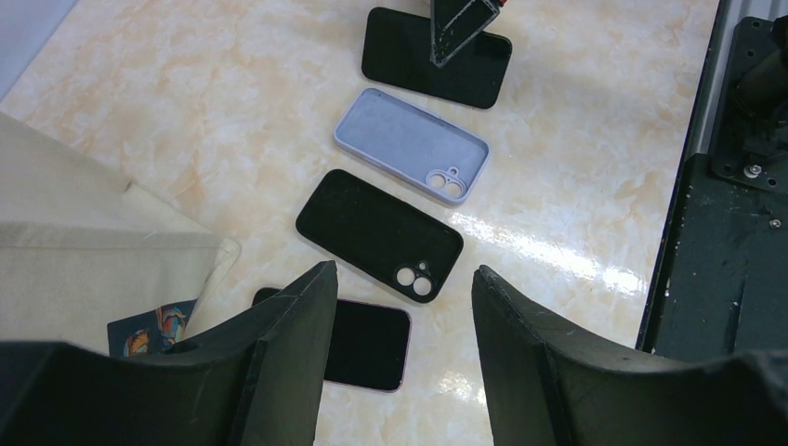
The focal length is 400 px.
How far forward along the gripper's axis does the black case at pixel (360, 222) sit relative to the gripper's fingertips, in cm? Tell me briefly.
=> Around 16.9 cm forward.
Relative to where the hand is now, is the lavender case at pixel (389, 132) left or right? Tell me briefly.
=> Easy: left.
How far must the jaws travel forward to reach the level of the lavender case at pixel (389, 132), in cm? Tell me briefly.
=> Approx. 25.8 cm.
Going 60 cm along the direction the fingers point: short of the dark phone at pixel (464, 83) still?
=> no
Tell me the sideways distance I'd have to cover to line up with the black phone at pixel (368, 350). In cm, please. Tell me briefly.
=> That's 2.8 cm to the left.
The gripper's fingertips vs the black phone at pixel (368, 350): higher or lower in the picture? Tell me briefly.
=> The gripper's fingertips are higher in the picture.
